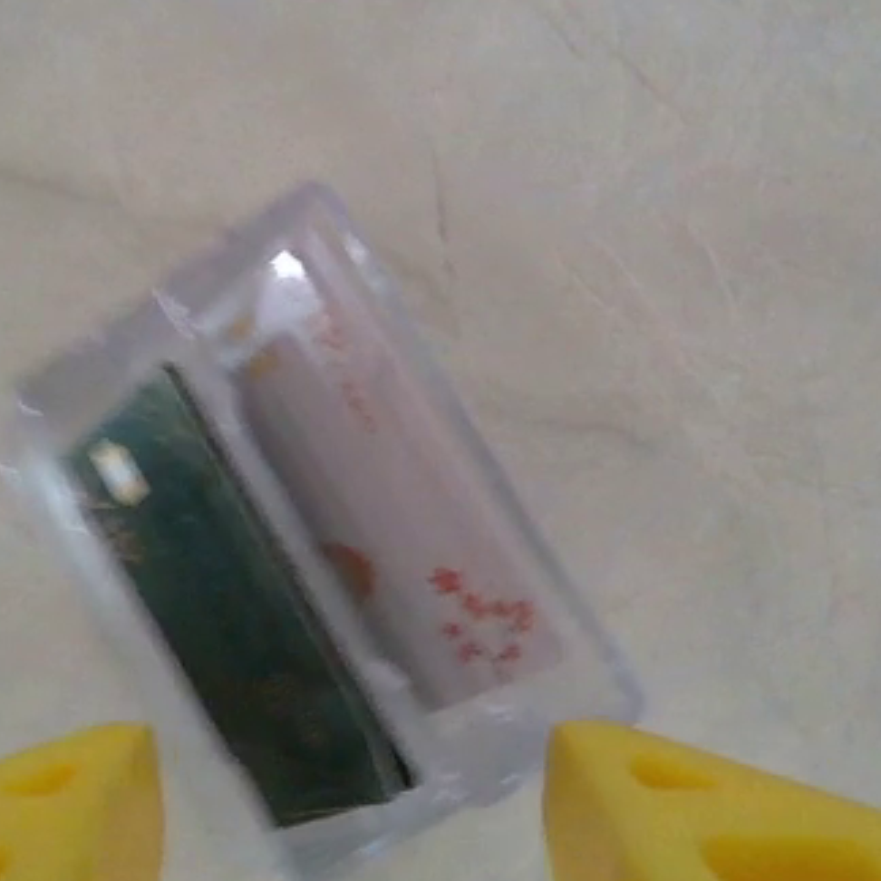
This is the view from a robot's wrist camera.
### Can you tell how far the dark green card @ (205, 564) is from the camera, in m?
The dark green card @ (205, 564) sits about 0.189 metres away.

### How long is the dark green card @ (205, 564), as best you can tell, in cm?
I'd put the dark green card @ (205, 564) at 8.2 centimetres.

